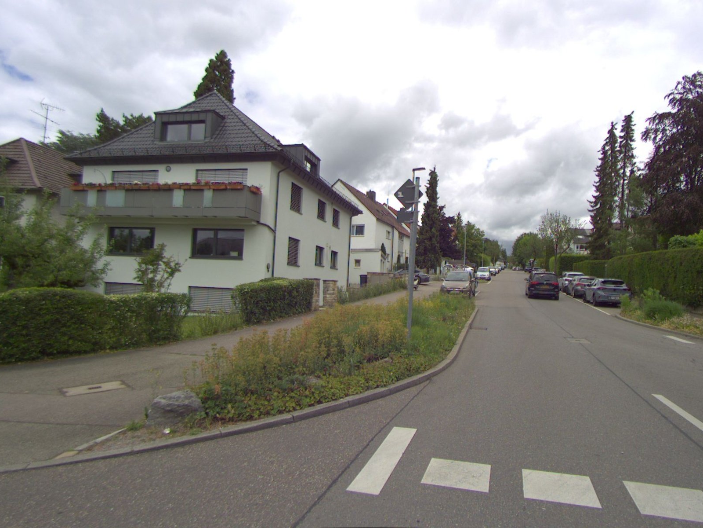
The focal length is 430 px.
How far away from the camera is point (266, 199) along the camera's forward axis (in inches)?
801

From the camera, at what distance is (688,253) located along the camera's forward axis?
713 inches

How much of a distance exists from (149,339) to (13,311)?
2500mm

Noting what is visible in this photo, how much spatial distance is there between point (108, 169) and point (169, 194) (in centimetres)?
528

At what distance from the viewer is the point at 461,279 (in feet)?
79.8

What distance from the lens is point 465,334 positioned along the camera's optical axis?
1080 cm

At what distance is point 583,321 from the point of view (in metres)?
13.8

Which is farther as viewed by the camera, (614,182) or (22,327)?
(614,182)

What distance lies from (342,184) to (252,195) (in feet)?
109

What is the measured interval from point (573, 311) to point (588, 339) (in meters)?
7.57

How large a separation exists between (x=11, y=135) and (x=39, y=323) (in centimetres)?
3067

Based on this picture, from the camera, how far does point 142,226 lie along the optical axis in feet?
89.0

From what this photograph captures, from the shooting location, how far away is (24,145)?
1189 inches

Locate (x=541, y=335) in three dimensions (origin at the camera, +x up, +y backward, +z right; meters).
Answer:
(-1.73, -10.76, 4.83)

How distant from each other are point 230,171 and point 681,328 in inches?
741

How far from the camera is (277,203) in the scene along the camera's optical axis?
21.4m

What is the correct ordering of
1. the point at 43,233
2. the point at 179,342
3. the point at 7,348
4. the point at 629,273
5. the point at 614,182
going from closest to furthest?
the point at 7,348, the point at 179,342, the point at 43,233, the point at 629,273, the point at 614,182

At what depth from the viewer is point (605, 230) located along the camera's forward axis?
46328 mm

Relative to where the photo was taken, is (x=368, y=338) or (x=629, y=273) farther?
(x=629, y=273)

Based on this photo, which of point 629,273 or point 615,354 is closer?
point 615,354

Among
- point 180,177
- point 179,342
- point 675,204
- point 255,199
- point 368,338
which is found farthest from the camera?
point 675,204

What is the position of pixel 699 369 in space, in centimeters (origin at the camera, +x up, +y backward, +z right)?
(-169, -694, 582)

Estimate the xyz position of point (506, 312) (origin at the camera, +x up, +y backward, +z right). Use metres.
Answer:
(-1.76, -16.21, 5.93)
